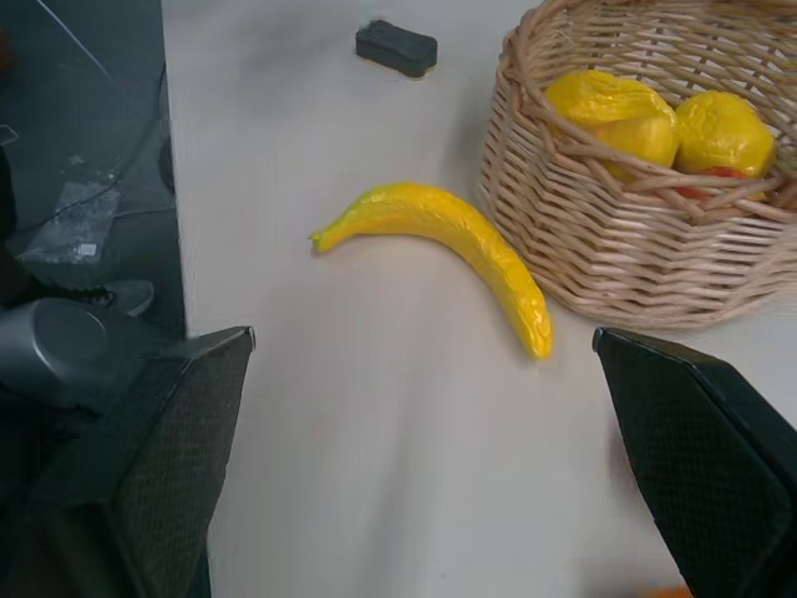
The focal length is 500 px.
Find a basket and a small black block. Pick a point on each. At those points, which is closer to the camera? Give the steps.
Basket: pixel (622, 249), depth ≈ 23.9 cm
Small black block: pixel (395, 46), depth ≈ 43.0 cm
Compare the depths: 23.9 < 43.0
Answer: basket
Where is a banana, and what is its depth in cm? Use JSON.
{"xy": [448, 236], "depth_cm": 29.2}
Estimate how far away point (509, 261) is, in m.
0.270
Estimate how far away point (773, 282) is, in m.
0.250
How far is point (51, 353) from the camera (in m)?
0.373
